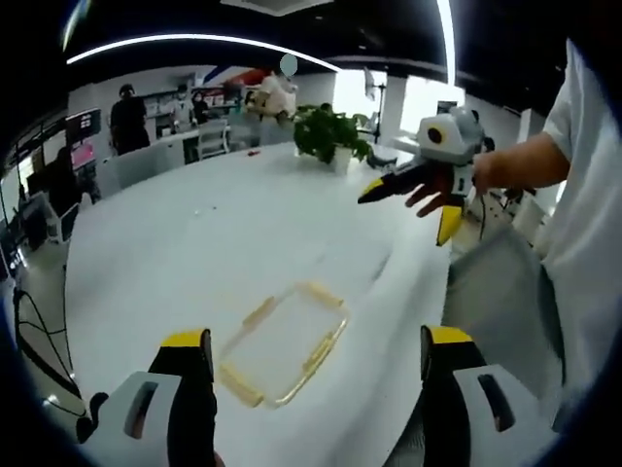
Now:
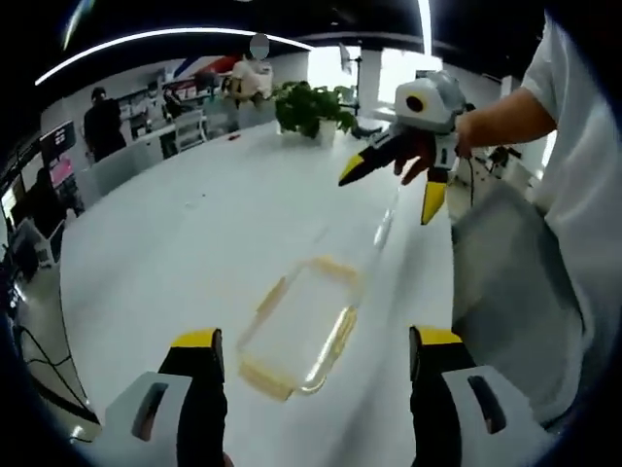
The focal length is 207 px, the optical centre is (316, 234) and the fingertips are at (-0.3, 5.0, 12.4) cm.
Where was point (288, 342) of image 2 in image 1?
[267, 356]
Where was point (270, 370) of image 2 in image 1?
[246, 378]
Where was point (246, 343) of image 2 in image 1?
[229, 353]
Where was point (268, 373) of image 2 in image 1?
[244, 380]
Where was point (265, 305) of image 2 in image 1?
[251, 319]
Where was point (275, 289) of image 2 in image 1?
[261, 307]
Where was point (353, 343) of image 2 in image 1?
[327, 367]
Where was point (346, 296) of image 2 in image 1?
[331, 322]
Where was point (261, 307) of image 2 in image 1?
[247, 321]
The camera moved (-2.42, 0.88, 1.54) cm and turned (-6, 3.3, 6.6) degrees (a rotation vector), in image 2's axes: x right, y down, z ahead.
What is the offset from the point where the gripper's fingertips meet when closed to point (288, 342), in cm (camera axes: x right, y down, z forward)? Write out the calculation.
In image 1: (267, 356)
Lens distortion: too large to triangulate
Depth: about 21.9 cm
Right of the camera: about -3.3 cm
Down from the camera: about 12.9 cm
Offset = (right, down, depth) - fingertips = (-3.3, 12.9, 21.9) - (-0.3, 5.0, 12.4) = (-3.0, 7.9, 9.5) cm
Between the fingers? no
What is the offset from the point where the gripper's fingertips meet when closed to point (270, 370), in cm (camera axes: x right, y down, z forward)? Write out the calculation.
In image 1: (246, 378)
Lens distortion: too large to triangulate
Depth: about 19.0 cm
Right of the camera: about -5.1 cm
Down from the camera: about 15.1 cm
Offset = (right, down, depth) - fingertips = (-5.1, 15.1, 19.0) - (-0.3, 5.0, 12.4) = (-4.8, 10.1, 6.6) cm
Between the fingers? no
